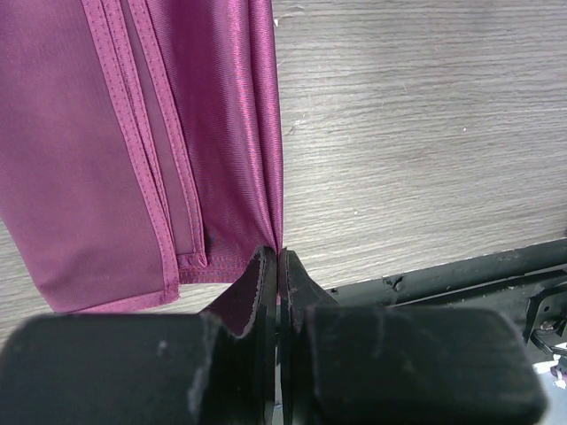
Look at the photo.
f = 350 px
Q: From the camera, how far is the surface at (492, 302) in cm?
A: 31.2 cm.
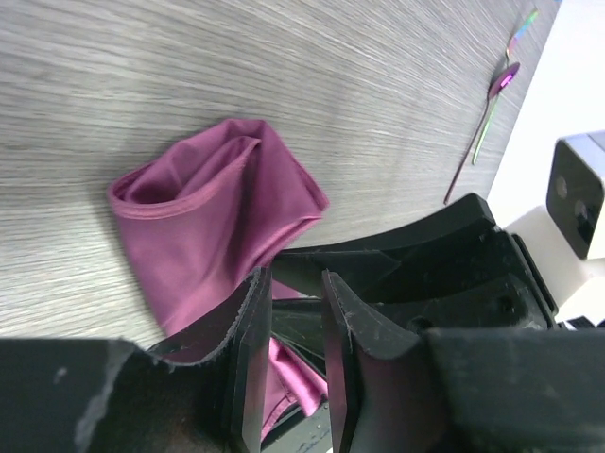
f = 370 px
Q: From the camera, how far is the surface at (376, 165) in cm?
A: 33.8 cm.
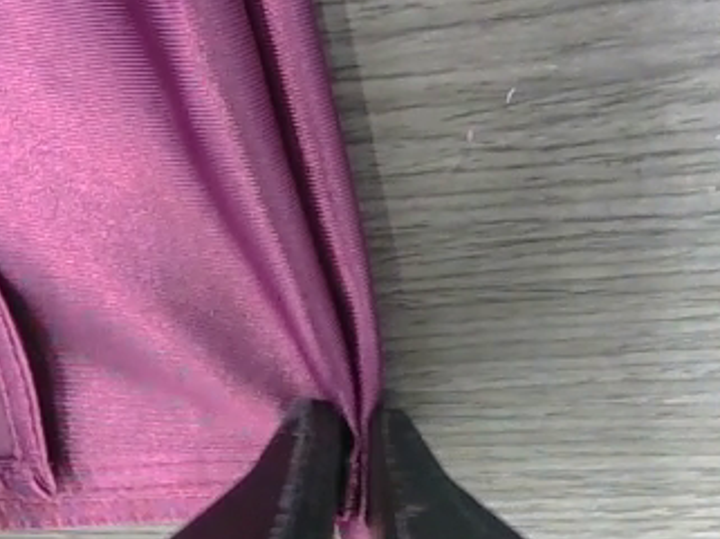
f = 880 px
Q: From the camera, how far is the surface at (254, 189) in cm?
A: 13.3 cm.
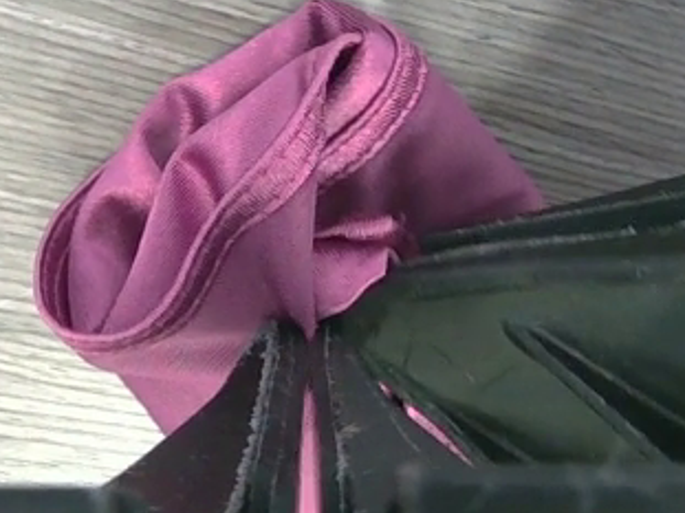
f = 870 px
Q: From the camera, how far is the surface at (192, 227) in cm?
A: 14.4 cm.
